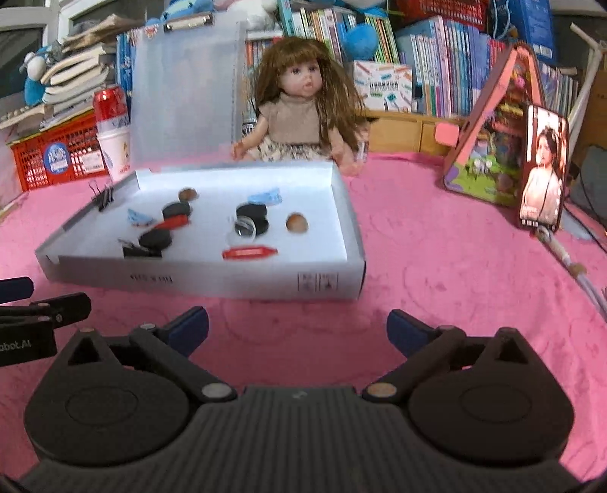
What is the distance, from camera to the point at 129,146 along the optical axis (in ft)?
1.438

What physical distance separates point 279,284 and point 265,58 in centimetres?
36.3

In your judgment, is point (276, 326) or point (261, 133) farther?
point (261, 133)

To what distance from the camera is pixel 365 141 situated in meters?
0.464

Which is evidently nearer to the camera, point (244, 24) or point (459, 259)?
point (459, 259)

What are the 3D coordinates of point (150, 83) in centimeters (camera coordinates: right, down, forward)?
(-27.8, -29.5, 41.1)

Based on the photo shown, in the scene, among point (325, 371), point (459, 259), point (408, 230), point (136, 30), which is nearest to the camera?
point (325, 371)

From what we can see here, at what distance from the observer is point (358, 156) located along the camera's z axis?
471 millimetres

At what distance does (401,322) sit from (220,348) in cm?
10.8

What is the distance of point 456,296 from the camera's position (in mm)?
195

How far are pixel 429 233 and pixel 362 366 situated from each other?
18.0 centimetres

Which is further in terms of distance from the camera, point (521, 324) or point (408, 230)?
point (408, 230)

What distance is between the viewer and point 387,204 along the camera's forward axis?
13.20 inches

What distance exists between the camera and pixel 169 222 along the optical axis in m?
0.271

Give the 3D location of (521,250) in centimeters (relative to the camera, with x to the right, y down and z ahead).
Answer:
(24.7, 1.0, 24.4)

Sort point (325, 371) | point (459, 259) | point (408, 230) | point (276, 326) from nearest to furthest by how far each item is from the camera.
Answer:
point (325, 371) → point (276, 326) → point (459, 259) → point (408, 230)

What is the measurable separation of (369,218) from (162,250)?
0.709 ft

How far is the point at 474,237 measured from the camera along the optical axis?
0.269m

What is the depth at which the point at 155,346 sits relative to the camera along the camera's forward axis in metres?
0.073

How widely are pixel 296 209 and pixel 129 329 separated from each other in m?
0.211

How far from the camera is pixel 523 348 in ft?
0.206

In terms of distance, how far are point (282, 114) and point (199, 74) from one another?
6.79 inches

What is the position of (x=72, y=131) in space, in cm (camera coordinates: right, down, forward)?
(-49.7, -24.2, 43.0)
